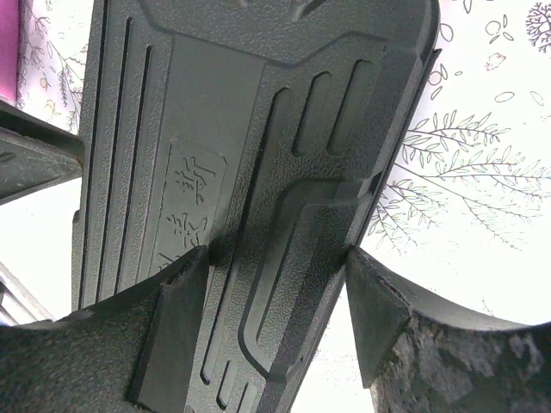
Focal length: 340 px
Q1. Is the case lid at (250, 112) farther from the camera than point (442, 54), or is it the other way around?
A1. point (442, 54)

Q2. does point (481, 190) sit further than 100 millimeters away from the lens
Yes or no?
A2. yes

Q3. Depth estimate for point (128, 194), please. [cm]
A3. 16

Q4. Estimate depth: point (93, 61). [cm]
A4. 15

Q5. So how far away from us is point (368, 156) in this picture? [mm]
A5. 112

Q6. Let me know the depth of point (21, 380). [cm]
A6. 4

